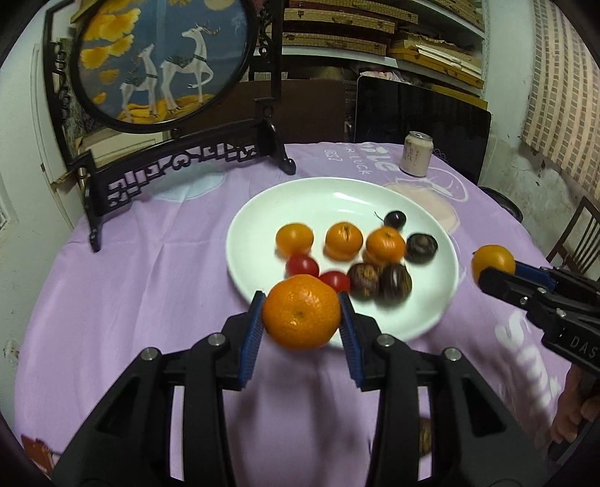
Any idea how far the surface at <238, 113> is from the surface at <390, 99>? 27.9 inches
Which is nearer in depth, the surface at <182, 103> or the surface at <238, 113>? the surface at <182, 103>
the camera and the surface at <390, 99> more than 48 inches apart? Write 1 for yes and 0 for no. 0
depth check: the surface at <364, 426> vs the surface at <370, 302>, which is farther the surface at <370, 302>
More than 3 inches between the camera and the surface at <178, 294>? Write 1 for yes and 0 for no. 1
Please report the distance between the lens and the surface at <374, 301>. 8.1 inches
